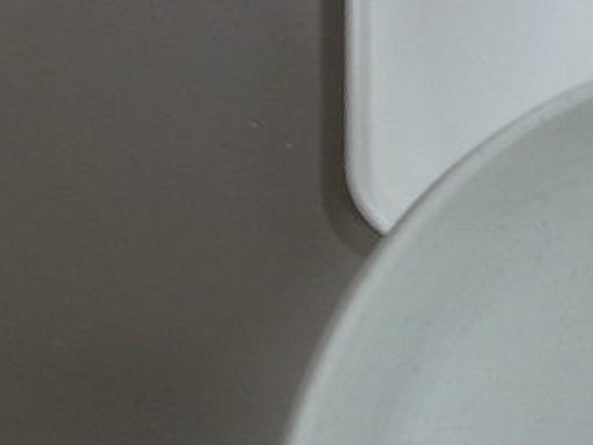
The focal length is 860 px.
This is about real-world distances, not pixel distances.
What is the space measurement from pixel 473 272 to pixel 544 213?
2.0cm

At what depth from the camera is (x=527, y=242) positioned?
188 mm

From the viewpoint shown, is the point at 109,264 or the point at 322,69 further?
the point at 322,69

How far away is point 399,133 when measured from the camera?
0.318 metres

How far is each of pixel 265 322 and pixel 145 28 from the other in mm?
107

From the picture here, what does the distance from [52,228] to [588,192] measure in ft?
0.517

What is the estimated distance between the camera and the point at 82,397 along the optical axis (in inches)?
10.53

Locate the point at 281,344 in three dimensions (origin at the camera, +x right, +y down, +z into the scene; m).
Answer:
(-0.005, 0.041, 0.296)

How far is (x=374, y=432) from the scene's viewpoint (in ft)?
0.590

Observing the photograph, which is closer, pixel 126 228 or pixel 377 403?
pixel 377 403

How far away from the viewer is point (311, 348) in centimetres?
30.0

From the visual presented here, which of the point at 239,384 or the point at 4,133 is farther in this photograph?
the point at 239,384

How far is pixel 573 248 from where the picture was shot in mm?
193

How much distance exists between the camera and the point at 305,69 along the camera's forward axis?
0.304 metres

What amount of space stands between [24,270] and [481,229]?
146 millimetres

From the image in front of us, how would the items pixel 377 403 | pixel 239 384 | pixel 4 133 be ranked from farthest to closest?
pixel 239 384
pixel 4 133
pixel 377 403

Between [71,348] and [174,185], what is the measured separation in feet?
0.203

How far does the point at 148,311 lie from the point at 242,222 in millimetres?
44

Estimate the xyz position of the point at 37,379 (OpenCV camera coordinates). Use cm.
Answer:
(-8.0, 4.9, 26.2)

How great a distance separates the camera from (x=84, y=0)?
27.2cm

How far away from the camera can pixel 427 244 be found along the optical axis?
0.177 metres

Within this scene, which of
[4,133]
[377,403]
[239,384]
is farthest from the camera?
[239,384]

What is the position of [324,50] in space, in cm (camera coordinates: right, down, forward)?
(1.0, -6.2, 30.7)
